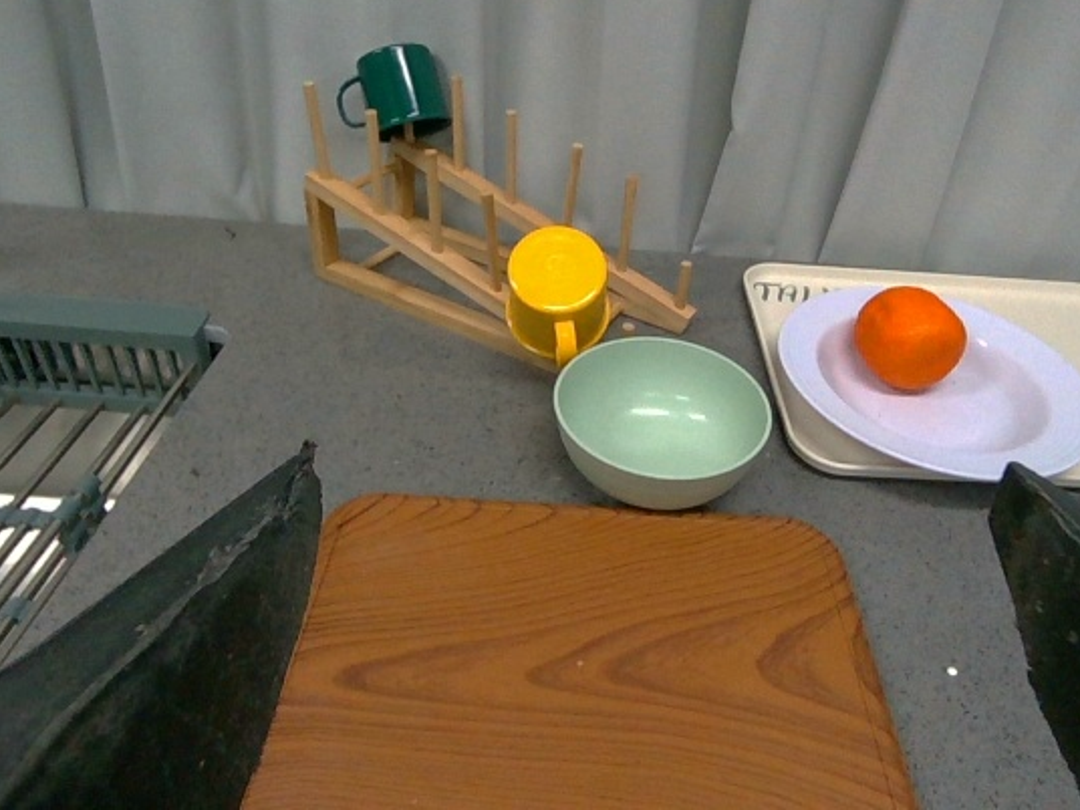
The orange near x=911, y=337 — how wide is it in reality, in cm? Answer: 7.7 centimetres
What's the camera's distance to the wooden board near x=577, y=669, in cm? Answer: 39.9 centimetres
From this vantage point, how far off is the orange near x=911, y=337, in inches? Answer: 22.8 inches
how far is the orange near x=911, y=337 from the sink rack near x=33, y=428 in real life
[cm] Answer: 67.4 centimetres
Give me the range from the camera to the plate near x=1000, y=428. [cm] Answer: 59.3 centimetres
